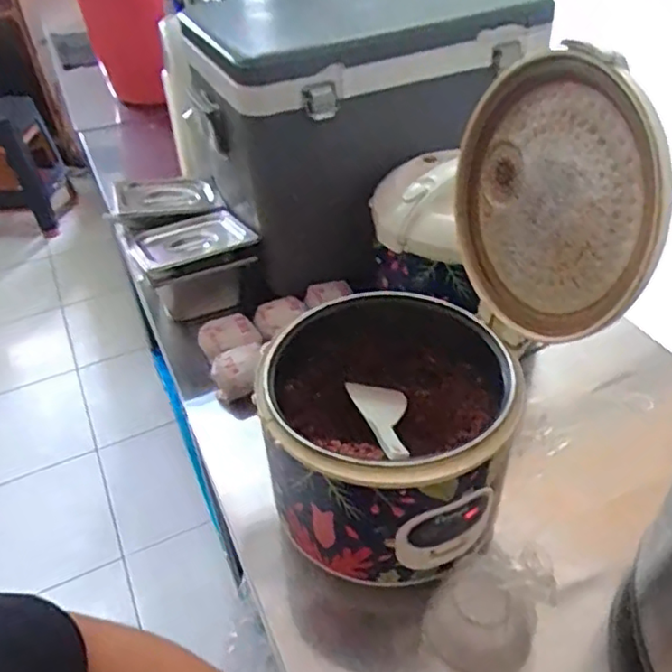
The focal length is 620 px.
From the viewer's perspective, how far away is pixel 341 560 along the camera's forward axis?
1.961 ft

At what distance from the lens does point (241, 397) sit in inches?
33.37

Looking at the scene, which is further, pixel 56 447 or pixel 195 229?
pixel 56 447

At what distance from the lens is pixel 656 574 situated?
56.7cm

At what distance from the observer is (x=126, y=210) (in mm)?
1004

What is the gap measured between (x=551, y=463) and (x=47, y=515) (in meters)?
1.68

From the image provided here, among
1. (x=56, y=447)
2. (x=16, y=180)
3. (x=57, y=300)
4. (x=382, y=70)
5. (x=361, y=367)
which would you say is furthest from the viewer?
(x=16, y=180)

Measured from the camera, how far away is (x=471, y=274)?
687 millimetres

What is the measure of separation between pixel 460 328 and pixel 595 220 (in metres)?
0.23

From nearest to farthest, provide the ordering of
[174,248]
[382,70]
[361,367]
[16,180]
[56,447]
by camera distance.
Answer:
[361,367]
[382,70]
[174,248]
[56,447]
[16,180]

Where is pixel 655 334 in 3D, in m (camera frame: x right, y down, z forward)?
(0.448, -0.002, 0.867)

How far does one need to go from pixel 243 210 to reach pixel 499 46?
1.462ft

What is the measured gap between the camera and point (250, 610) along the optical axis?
1067 mm

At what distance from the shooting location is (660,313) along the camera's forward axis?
881mm

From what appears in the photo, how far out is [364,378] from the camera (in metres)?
0.73

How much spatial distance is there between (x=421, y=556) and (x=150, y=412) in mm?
1496

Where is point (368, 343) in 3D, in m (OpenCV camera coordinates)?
(0.037, 0.009, 0.701)

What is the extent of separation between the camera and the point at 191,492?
2.05 meters

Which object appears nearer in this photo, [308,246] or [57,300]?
[308,246]

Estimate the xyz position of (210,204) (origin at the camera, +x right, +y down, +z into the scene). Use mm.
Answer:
(-210, -219, 1049)

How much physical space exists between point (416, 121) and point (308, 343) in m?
0.45

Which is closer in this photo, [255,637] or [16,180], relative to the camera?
[255,637]

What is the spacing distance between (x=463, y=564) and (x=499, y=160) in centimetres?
40.2
